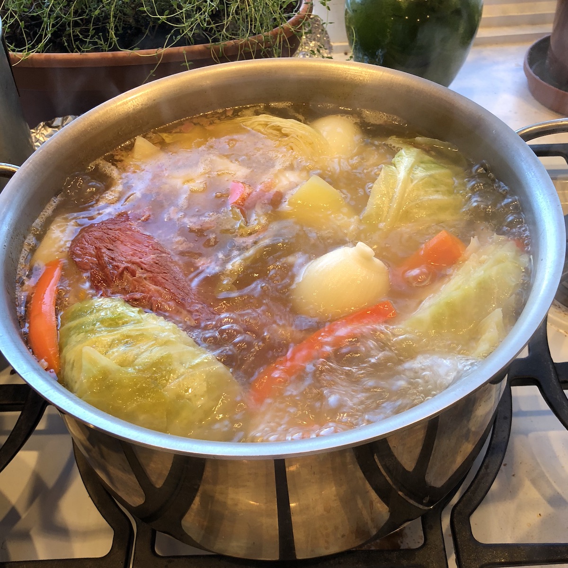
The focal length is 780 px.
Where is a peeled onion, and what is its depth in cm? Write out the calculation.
Position in the image: (341, 282)
Edge pixels: (293, 301), (385, 266)
Apparent size = sqrt((385 - 293)**2 + (301 - 266)**2) = 98 px
True size ~ 5.9 cm
Depth = focal length * true size / apparent size = 780 * 5.9 / 98 = 47.0 cm
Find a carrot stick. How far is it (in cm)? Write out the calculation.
Position in the image: (317, 347)
Edge pixels: (251, 391), (389, 302)
Apparent size = sqrt((389 - 251)**2 + (391 - 302)**2) = 164 px
True size ~ 9.3 cm
Depth = focal length * true size / apparent size = 780 * 9.3 / 164 = 44.2 cm
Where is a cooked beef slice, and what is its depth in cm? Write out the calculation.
Position in the image: (136, 270)
Edge pixels: (79, 231), (211, 318)
Apparent size = sqrt((211 - 79)**2 + (318 - 231)**2) = 158 px
True size ~ 9.7 cm
Depth = focal length * true size / apparent size = 780 * 9.7 / 158 = 47.9 cm
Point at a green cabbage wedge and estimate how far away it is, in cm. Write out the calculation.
Position in the image: (145, 369)
Edge pixels: (61, 324), (233, 415)
Apparent size = sqrt((233 - 61)**2 + (415 - 324)**2) = 195 px
True size ~ 10.2 cm
Depth = focal length * true size / apparent size = 780 * 10.2 / 195 = 40.8 cm
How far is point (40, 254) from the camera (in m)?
0.490
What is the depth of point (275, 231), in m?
0.513
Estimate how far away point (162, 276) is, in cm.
47.5
